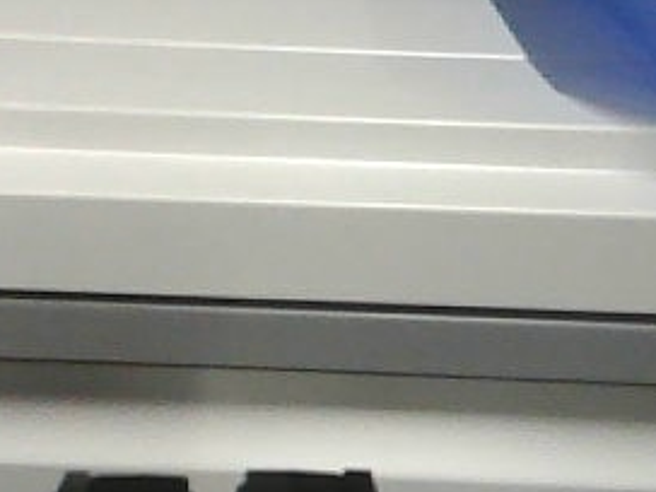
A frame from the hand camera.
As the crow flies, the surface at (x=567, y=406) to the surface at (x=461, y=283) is 0.046 m.
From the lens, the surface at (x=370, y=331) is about 0.263 m away.
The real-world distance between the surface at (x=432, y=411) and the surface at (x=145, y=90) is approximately 0.103 m.
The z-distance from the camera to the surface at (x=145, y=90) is 0.287 m.
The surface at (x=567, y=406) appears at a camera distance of 0.280 m.
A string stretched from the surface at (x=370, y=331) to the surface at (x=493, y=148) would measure 0.050 m.
